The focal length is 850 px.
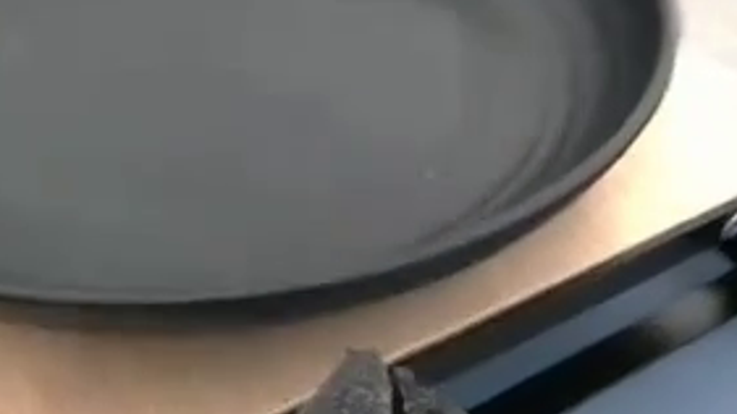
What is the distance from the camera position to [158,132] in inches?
6.83

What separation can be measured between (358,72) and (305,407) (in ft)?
0.389

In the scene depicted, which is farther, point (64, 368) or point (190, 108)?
point (190, 108)

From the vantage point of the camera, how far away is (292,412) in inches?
5.06

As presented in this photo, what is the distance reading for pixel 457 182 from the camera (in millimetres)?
167

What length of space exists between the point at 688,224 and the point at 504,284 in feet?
0.139

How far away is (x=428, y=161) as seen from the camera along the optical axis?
172mm

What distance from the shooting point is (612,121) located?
15.8 centimetres

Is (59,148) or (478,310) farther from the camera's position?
(59,148)

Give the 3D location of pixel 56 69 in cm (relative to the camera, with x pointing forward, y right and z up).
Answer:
(18.5, -7.0, 3.1)

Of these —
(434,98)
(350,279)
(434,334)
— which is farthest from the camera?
(434,98)

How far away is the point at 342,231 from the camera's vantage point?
15.4cm

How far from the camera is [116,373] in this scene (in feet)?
0.425

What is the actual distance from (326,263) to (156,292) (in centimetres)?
4.3

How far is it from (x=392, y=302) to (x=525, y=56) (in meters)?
0.076

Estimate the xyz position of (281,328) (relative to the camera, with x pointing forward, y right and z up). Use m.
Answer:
(0.138, -0.014, -0.020)

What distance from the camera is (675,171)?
0.178m

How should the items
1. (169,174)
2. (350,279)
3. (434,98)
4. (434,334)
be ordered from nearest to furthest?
(350,279), (434,334), (169,174), (434,98)

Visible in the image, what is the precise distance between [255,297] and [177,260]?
0.040m

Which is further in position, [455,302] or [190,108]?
[190,108]

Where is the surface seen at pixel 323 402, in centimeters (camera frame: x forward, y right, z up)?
(8.7, -0.5, -2.0)

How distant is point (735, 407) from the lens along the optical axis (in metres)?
0.190

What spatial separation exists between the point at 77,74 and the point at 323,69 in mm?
55
